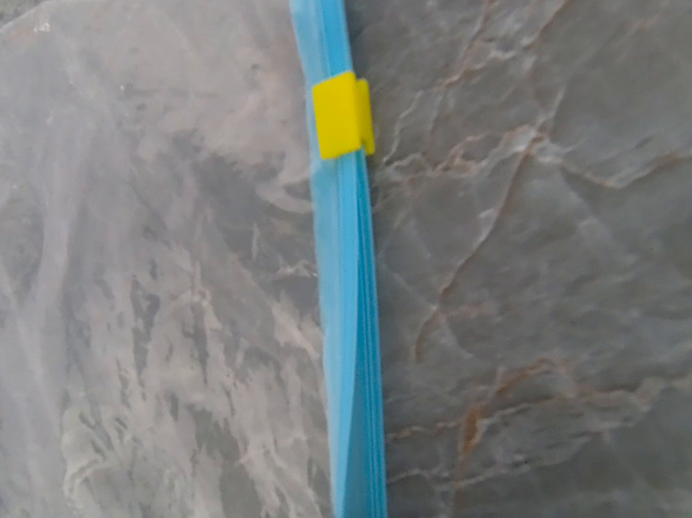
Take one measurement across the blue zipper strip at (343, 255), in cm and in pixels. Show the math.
True size: about 1.3 cm
Endpoints: (317, 257), (374, 253)
Size in pixels = sqrt((374 - 317)^2 + (257 - 253)^2) = 57 px
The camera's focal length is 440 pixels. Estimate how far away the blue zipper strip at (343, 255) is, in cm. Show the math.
Distance = focal length * true size / size in pixels = 440 * 1.3 / 57 = 10.0 cm
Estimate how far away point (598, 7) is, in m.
0.076
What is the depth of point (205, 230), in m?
0.107
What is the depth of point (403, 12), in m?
0.088
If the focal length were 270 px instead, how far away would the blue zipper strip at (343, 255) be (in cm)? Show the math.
Distance = focal length * true size / size in pixels = 270 * 1.3 / 57 = 6.2 cm
